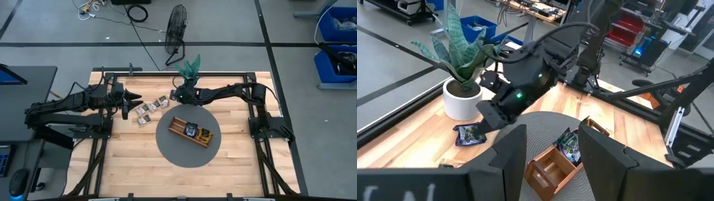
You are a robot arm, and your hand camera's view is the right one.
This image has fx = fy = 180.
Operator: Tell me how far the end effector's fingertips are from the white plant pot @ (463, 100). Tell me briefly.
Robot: Around 14.3 inches, I'd say.
